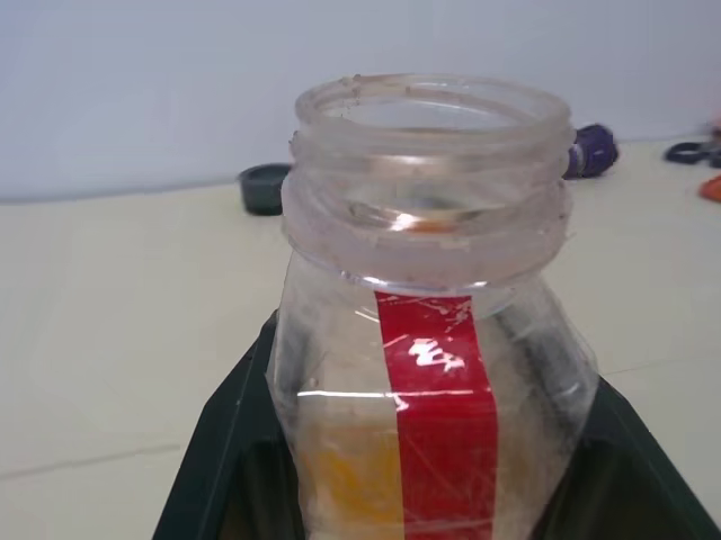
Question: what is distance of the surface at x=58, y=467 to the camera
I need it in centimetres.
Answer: It's 20.8 centimetres away.

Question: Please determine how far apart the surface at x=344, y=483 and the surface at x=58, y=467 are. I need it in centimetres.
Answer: About 21.5 centimetres.

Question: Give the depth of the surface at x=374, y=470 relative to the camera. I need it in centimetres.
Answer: The depth is 6.1 centimetres.

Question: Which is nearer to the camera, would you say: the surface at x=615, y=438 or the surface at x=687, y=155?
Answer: The surface at x=615, y=438 is closer.

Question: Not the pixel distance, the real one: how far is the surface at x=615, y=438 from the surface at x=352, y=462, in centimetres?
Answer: My estimate is 3.9 centimetres.

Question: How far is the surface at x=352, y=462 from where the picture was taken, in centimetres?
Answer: Depth: 6.1 centimetres.

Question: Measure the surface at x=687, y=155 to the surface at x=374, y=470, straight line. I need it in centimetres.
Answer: Roughly 65.1 centimetres.

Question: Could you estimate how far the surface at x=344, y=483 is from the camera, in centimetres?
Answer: That's 6.2 centimetres.

